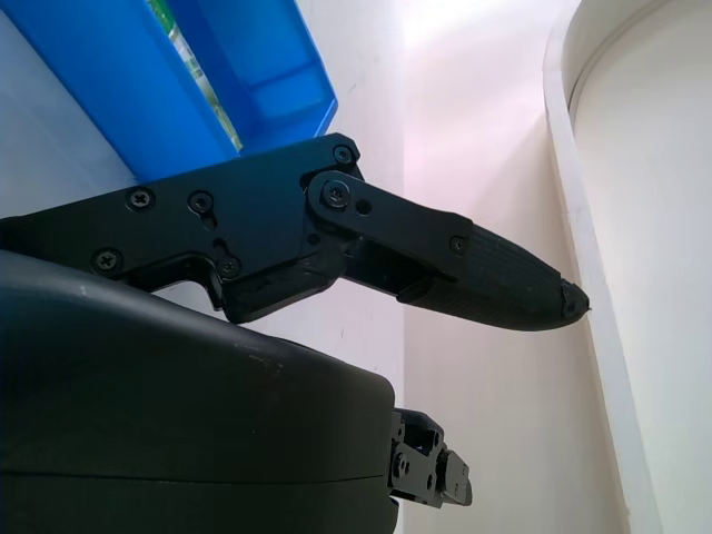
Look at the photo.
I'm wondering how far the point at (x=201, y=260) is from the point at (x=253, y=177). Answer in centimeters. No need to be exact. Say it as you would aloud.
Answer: Two centimetres
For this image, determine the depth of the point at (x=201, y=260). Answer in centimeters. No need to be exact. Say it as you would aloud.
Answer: Eight centimetres
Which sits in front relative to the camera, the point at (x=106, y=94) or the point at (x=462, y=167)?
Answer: The point at (x=106, y=94)
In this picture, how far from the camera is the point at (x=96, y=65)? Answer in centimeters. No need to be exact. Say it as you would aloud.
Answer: Twenty centimetres
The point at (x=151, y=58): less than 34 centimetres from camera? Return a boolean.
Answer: True
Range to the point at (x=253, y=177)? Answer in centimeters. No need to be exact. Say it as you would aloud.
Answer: Eight centimetres
